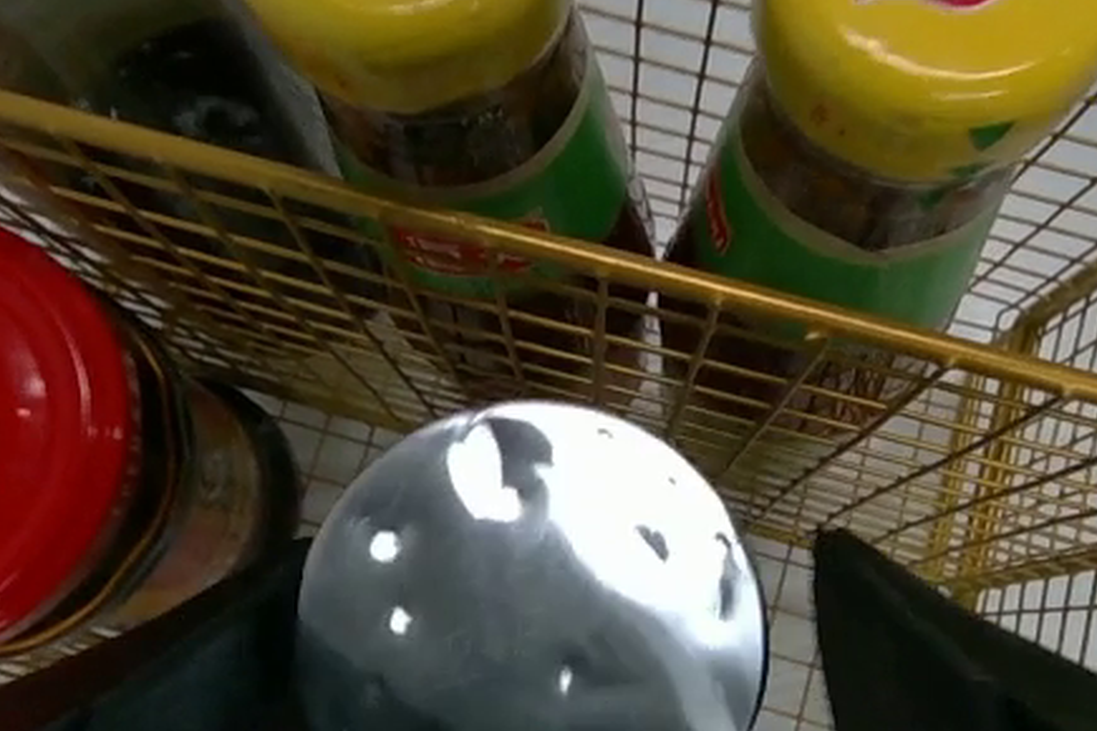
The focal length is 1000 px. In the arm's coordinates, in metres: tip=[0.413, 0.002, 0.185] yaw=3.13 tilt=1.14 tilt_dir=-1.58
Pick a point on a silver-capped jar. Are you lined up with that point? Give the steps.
Silver-capped jar: pixel (530, 621)
Where the gripper would land if lowered straight down: (575, 554)
Gap right in the image ~ -0.003 m
Gap up in the image ~ -0.012 m
Image right, in the arm's axes = (cos(yaw), sin(yaw)) = (cos(3.13), sin(3.13)) = (-1.000, 0.012)
Image up, in the arm's axes = (-sin(yaw), cos(yaw)) = (-0.012, -1.000)
Move = gap right * image right + gap up * image up = -0.003 * (-1.000, 0.012) + (-0.012) * (-0.012, -1.000) = (0.003, 0.012) m
New position = tip + move = (0.413, 0.002) + (0.003, 0.012) = (0.416, 0.014) m
Length of the move = sqrt(0.003**2 + 0.012**2) = 0.012 m
Lined up (within 0.02 m)? 0.012 < 0.02, so yes
